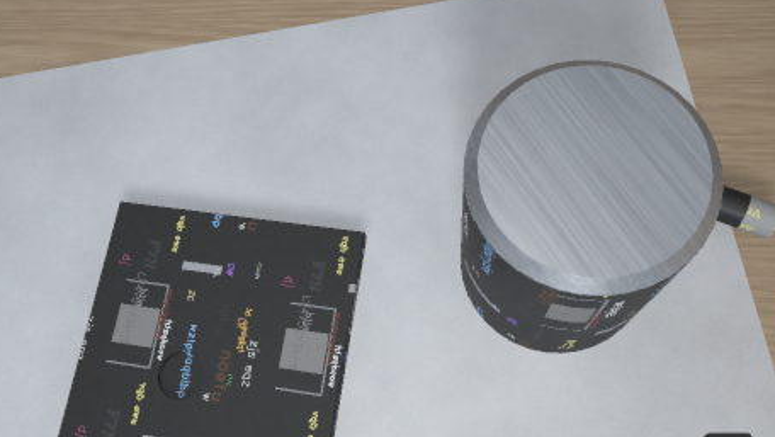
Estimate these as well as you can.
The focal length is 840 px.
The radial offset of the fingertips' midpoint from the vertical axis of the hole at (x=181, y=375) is 4.3 inches.
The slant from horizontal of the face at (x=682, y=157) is 0°.
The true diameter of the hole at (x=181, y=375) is 0.8 inches.
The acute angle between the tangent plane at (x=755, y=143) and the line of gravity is 90°.
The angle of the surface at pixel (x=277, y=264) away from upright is 90°.
